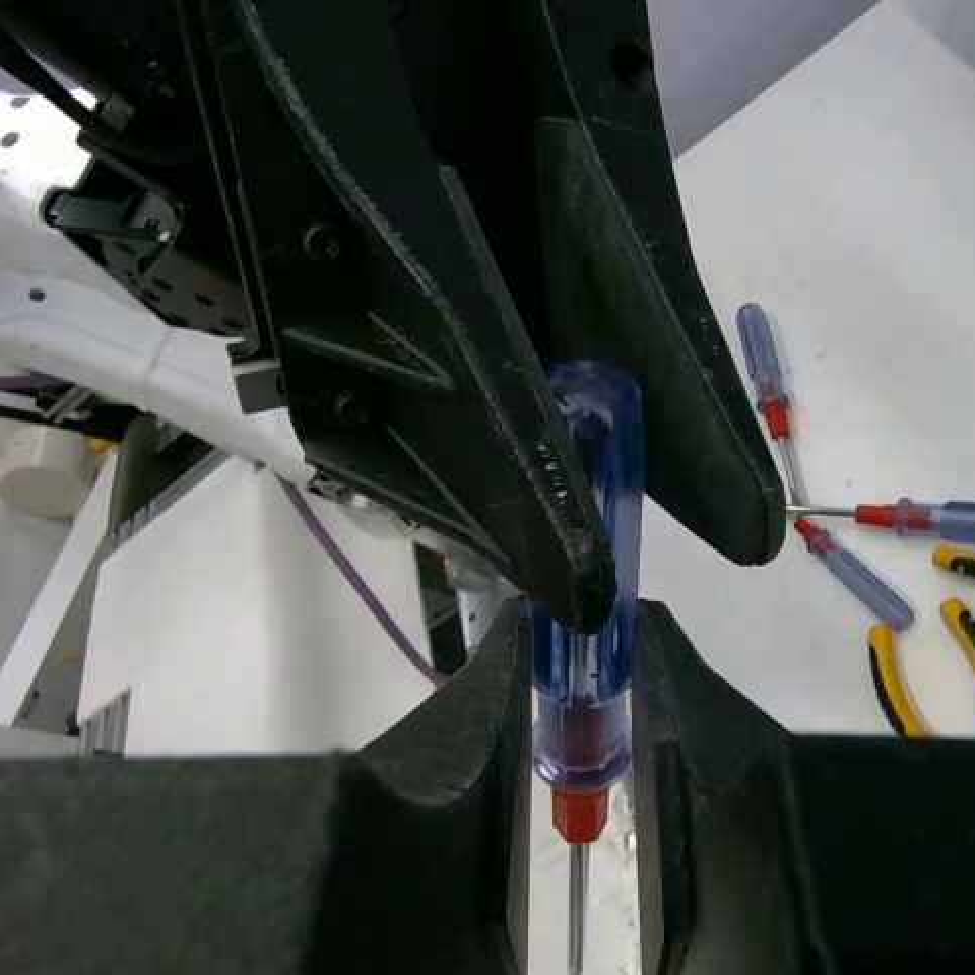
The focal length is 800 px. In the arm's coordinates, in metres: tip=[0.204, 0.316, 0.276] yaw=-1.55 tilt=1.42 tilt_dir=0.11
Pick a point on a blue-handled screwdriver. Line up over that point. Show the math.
Blue-handled screwdriver: at (586, 707)
Spot straight below the gripper: (582, 618)
Gap right in the picture ≈ 0.002 m
Gap up in the picture ≈ -0.017 m
Picture right, in the arm's axes = (cos(yaw), sin(yaw)) = (cos(-1.55), sin(-1.55)) = (0.021, -1.000)
Picture up, in the arm's axes = (-sin(yaw), cos(yaw)) = (1.000, 0.021)
Move = gap right × picture right + gap up × picture up = 0.002 × (0.021, -1.000) + (-0.017) × (1.000, 0.021) = (-0.017, -0.002) m
Target = tip + move = (0.204, 0.316) + (-0.017, -0.002) = (0.187, 0.314) m
Distance to move = √((-0.017)² + (-0.002)²) = 0.017 m
Lined up before moving (within 0.02 m)? 0.017 < 0.02, so yes
